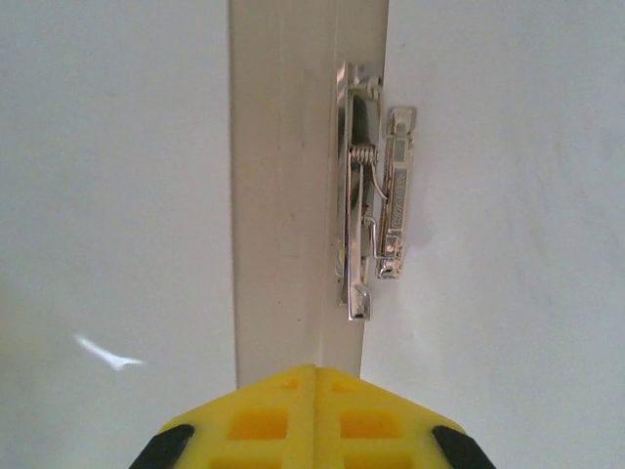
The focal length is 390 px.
Looking at the folder at pixel (283, 195) and the spot at pixel (254, 370), what sits nearer the lens is the folder at pixel (283, 195).
Measured from the camera, the farther of the spot at pixel (285, 409) and the spot at pixel (439, 257) is the spot at pixel (439, 257).
The metal clip at pixel (376, 186) has a depth from the camera of sixteen centimetres.
The camera sees the spot at pixel (165, 242) at a depth of sixteen centimetres.
Between the spot at pixel (47, 442) and the spot at pixel (513, 222), the one that comes first in depth is the spot at pixel (513, 222).
The estimated depth of the spot at pixel (286, 328) from the camera is eighteen centimetres.
The folder at pixel (283, 195) and the spot at pixel (513, 222) sit about ten centimetres from each other.
